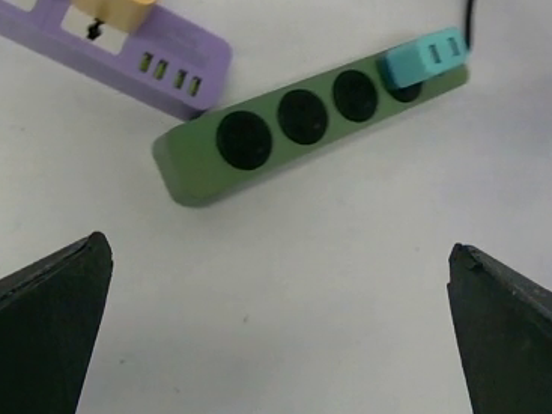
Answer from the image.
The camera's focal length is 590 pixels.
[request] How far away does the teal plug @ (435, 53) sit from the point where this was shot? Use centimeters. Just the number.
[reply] 38.0
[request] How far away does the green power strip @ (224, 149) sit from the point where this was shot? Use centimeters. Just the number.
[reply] 35.4
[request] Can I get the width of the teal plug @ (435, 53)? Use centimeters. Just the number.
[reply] 2.6
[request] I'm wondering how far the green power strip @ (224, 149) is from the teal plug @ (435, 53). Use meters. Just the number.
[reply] 0.149
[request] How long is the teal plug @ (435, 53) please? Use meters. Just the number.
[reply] 0.059
